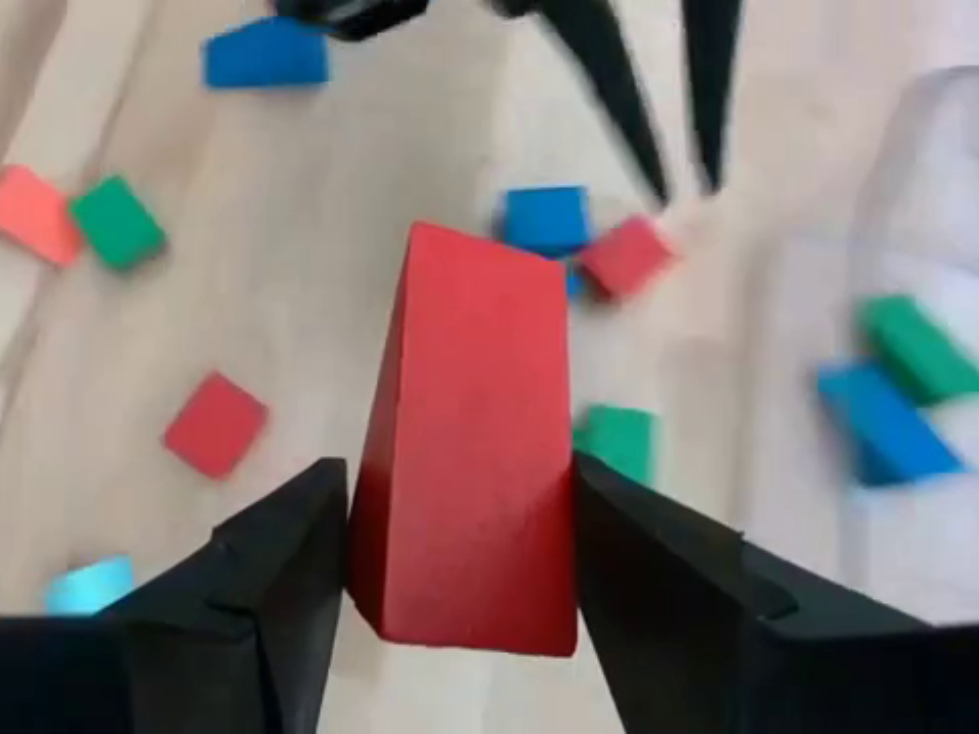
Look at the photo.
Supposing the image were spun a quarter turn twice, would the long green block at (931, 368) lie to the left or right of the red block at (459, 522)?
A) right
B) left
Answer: B)
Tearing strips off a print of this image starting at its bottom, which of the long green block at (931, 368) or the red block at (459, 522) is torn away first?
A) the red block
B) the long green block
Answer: A)
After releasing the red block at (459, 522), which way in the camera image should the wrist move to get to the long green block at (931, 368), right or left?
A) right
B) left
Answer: A)
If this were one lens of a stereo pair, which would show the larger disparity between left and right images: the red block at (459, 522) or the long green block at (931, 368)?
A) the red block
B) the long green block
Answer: A)
